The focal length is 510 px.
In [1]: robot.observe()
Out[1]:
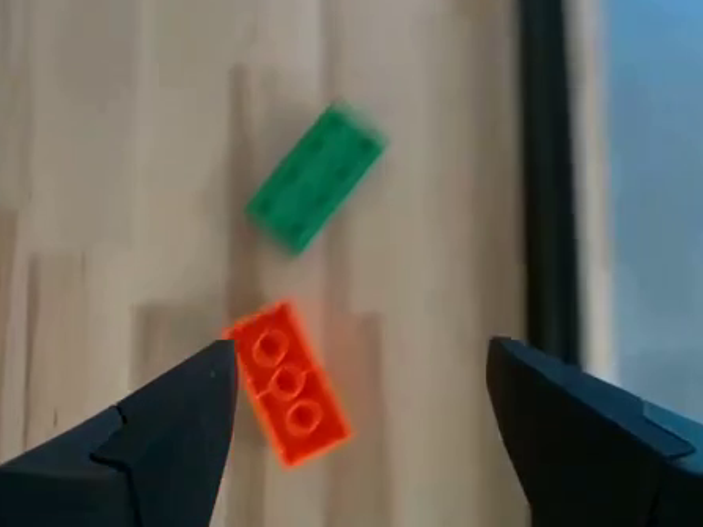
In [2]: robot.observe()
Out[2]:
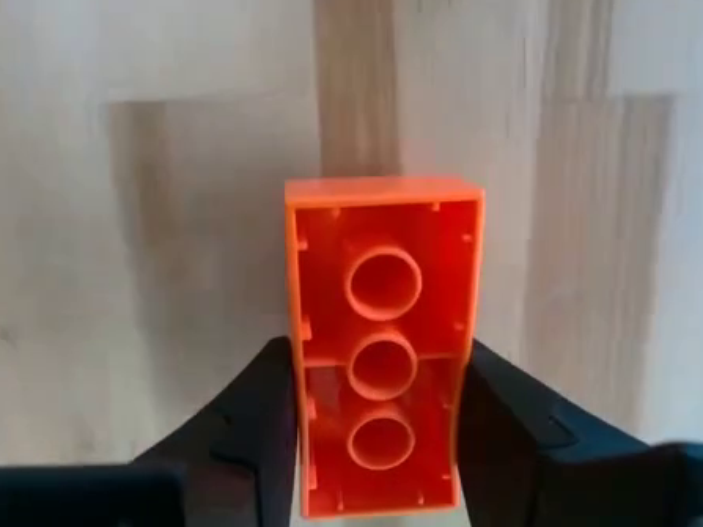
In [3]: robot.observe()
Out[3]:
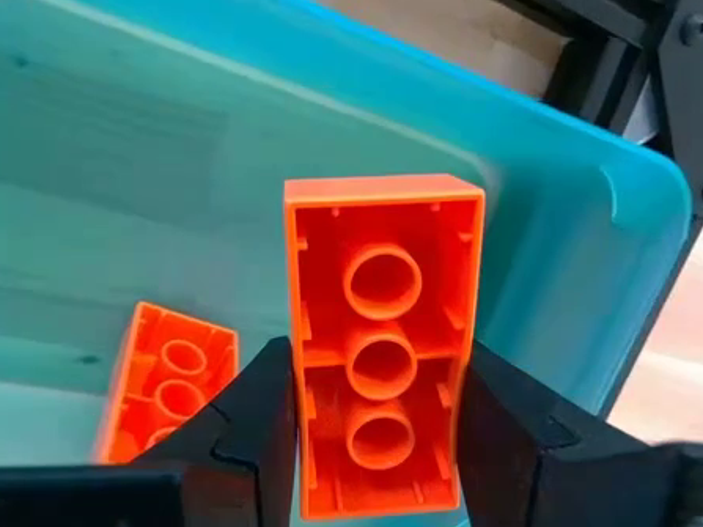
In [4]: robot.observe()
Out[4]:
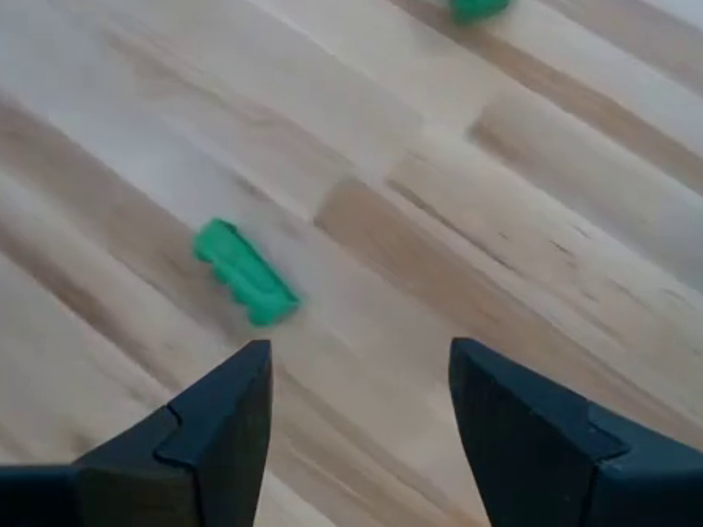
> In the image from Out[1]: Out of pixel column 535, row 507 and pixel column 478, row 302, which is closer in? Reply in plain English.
Pixel column 535, row 507 is closer.
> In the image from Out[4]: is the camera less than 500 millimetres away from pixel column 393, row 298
yes
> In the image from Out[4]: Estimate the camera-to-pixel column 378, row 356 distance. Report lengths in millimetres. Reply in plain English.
Depth: 294 millimetres.
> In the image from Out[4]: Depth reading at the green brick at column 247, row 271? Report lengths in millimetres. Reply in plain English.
Close to 278 millimetres.
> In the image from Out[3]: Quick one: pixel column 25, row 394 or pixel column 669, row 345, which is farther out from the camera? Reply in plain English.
Pixel column 669, row 345 is deeper.
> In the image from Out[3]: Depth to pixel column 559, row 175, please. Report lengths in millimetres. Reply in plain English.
Depth: 167 millimetres.
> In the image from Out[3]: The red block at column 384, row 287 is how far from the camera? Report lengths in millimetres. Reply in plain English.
87 millimetres, roughly.
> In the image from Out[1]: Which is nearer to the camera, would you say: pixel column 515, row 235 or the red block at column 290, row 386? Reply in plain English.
Should be the red block at column 290, row 386.
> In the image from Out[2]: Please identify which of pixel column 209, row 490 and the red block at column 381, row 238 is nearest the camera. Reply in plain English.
Going with pixel column 209, row 490.
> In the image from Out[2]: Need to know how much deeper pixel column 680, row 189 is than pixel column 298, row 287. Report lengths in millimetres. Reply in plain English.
By about 30 millimetres.
